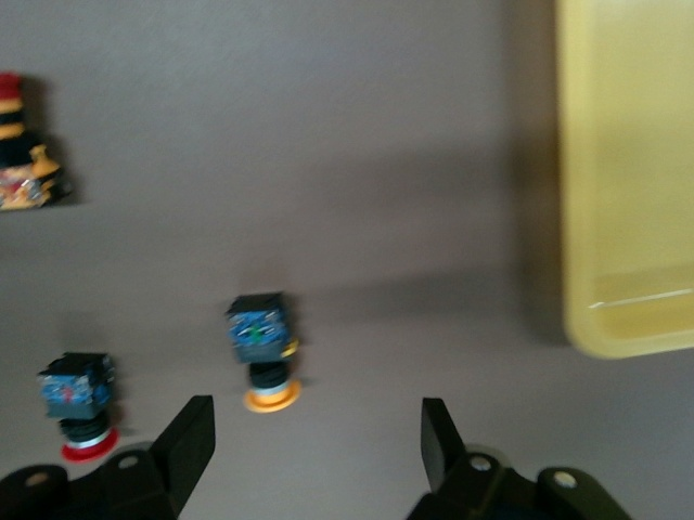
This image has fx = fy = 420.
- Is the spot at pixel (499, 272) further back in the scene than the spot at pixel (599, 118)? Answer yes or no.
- Yes.
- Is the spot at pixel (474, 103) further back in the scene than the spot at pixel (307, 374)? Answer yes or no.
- No.
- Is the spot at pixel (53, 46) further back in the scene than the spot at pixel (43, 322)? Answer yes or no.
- No.
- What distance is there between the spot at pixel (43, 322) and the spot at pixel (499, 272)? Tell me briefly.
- Around 332 mm, point to point.
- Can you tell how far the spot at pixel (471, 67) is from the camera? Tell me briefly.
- 238 mm or so.
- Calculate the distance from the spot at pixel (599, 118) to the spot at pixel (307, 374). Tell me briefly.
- Best guess: 259 mm.
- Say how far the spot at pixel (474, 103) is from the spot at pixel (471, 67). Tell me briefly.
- I get 20 mm.
